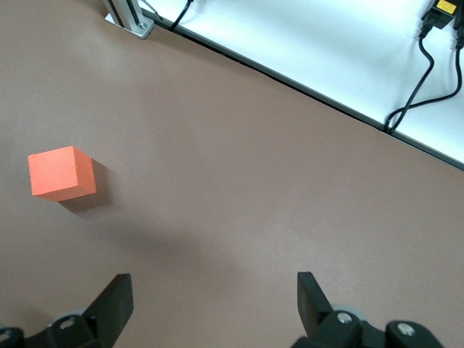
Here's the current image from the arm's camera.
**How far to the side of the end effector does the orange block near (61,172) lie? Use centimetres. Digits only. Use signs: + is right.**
-22.4

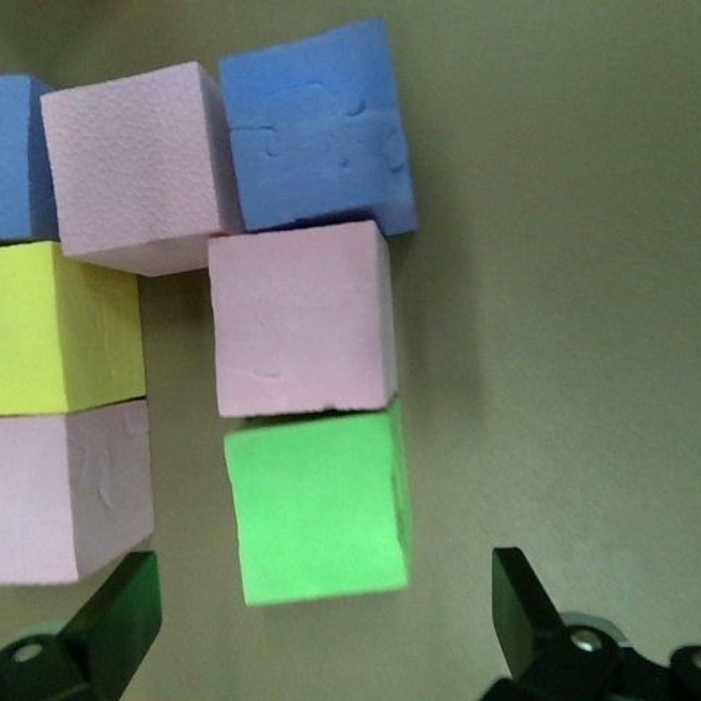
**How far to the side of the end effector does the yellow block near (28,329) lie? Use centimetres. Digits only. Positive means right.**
-11.3

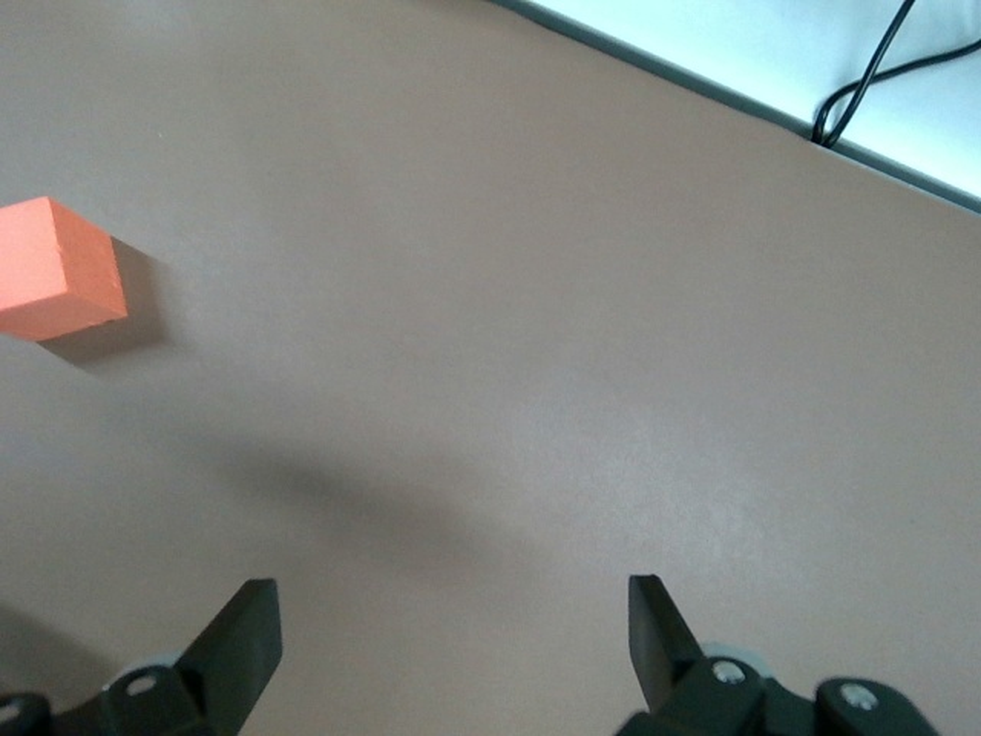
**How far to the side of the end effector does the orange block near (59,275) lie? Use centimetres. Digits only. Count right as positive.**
-23.3

